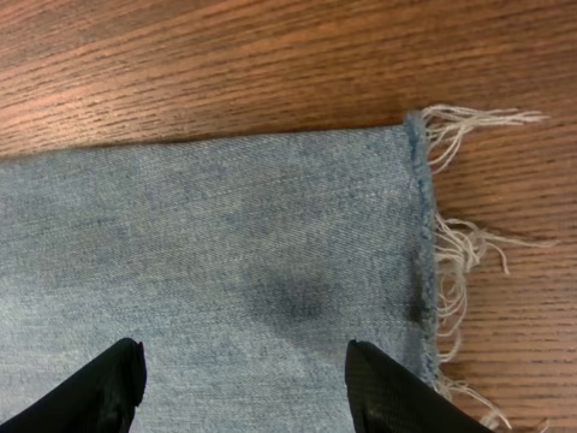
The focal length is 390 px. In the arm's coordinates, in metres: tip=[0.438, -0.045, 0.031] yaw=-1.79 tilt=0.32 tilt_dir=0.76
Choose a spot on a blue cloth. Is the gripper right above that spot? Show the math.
Blue cloth: at (233, 250)
Spot straight below the gripper: (272, 300)
Error right in the image ~ -0.012 m
Error up in the image ~ 0.015 m
Image right, in the arm's axes = (cos(yaw), sin(yaw)) = (cos(-1.79), sin(-1.79)) = (-0.217, -0.976)
Image up, in the arm's axes = (-sin(yaw), cos(yaw)) = (0.976, -0.217)
Move = error right * image right + error up * image up = -0.012 * (-0.217, -0.976) + 0.015 * (0.976, -0.217) = (0.017, 0.008) m
Goal = tip + move = (0.438, -0.045) + (0.017, 0.008) = (0.455, -0.037) m
Length of the move = sqrt(0.017**2 + 0.008**2) = 0.019 m
Lined up (within 0.02 m)? 0.019 < 0.02, so yes
